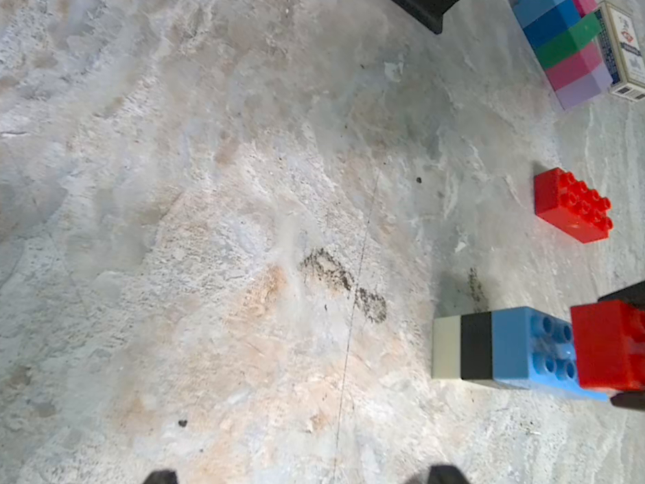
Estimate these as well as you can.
Let me know the depth of the spot at [458, 192]. 305 millimeters
At what distance from the camera does the spot at [399, 35] appear? 308 millimeters
Check whether the spot at [524, 289] lies at a greater depth than the spot at [118, 326]. Return a boolean. true
The spot at [399, 35] is how far from the spot at [118, 326]? 245 millimeters
Estimate the distance between the camera and the spot at [189, 49]. 214 millimeters
How far off is the spot at [358, 245] from whoever took this picture? 248 millimeters
